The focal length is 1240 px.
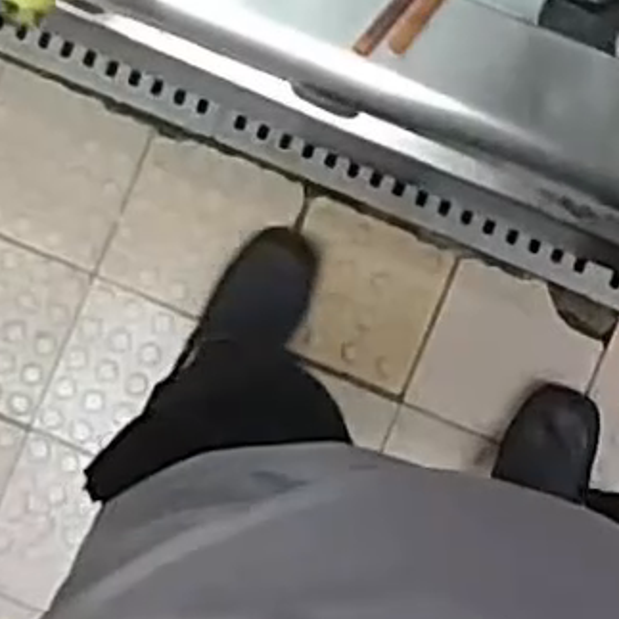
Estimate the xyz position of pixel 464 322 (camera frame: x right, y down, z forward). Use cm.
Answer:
(19.1, 1.7, 151.2)

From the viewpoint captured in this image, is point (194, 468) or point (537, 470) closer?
point (194, 468)

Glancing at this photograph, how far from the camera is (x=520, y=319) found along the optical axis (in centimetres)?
149.5

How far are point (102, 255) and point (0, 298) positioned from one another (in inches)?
5.37

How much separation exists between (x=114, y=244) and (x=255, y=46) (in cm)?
84.8

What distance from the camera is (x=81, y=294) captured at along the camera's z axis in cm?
158.3

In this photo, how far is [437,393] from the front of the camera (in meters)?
1.516

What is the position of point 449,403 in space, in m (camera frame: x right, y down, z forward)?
(0.172, 0.115, 1.511)

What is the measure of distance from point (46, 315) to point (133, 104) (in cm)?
28.4

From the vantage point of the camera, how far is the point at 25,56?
1.594m

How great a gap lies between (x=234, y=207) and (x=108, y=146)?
181 mm

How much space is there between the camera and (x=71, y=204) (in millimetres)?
1588

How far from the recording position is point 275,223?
1533mm

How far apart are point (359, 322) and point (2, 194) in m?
0.478

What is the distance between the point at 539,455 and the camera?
4.820 ft

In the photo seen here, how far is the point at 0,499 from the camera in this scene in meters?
1.570

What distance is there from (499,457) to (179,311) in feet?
1.423

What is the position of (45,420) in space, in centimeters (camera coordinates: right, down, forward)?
(-32.6, 13.8, 156.8)

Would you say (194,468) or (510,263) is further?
(510,263)

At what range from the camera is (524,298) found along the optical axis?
4.892 ft
